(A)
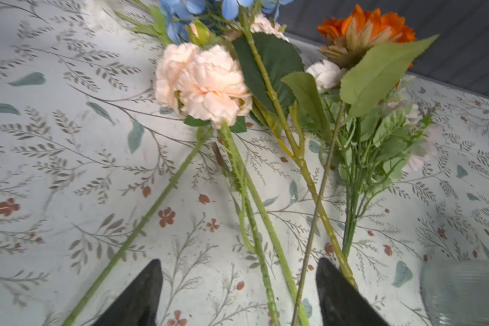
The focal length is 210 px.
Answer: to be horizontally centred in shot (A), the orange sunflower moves left.
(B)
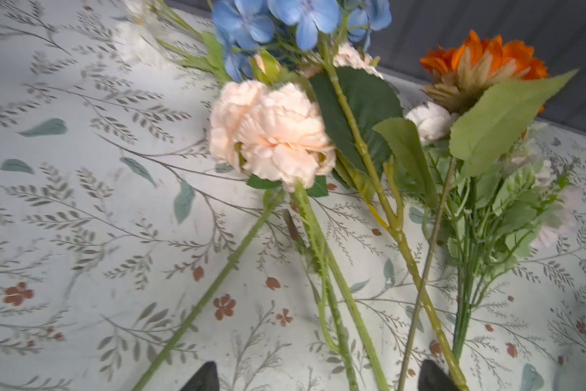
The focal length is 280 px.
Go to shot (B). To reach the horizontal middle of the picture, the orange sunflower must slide left.
